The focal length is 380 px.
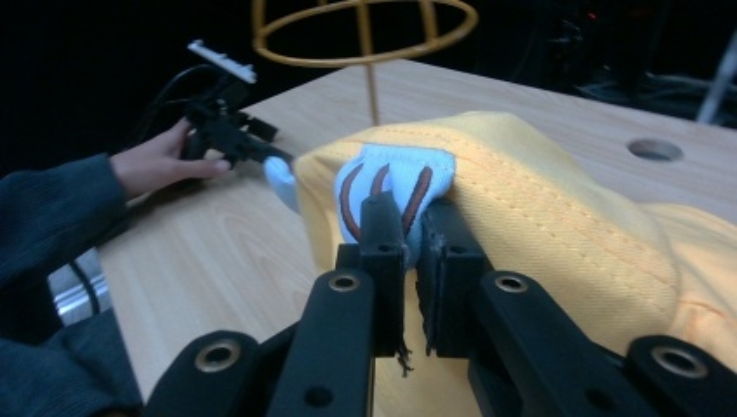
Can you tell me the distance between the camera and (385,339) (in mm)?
82

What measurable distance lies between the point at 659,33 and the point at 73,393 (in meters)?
1.882

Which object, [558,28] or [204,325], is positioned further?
[558,28]

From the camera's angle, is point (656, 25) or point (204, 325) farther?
point (656, 25)

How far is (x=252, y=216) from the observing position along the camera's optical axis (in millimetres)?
408

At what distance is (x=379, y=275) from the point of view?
0.078 meters

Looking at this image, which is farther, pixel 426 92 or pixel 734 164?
pixel 426 92

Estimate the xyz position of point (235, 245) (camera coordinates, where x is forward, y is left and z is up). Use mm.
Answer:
(375, 131, -38)

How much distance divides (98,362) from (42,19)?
668 millimetres

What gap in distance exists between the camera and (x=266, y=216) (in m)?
0.405

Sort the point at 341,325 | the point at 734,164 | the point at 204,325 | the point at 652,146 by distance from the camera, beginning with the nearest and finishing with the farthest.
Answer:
the point at 341,325 → the point at 204,325 → the point at 734,164 → the point at 652,146

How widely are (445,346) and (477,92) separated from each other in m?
0.567

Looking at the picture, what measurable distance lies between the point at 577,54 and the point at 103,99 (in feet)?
6.235

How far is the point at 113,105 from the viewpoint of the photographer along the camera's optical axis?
0.782 meters

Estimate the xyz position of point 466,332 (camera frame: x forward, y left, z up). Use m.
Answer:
(0.080, -0.021, -0.027)

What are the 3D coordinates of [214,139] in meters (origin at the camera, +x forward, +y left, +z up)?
(0.422, 0.172, 0.076)

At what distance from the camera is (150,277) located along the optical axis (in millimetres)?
355

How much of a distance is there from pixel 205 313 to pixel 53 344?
0.566 ft

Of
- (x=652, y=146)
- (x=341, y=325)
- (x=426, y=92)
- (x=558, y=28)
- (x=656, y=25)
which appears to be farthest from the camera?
(x=558, y=28)

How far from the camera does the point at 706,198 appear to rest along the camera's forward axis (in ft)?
1.115

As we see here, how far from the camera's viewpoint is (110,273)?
0.366m

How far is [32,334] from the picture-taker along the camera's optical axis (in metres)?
0.407

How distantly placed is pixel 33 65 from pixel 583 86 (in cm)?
213.6
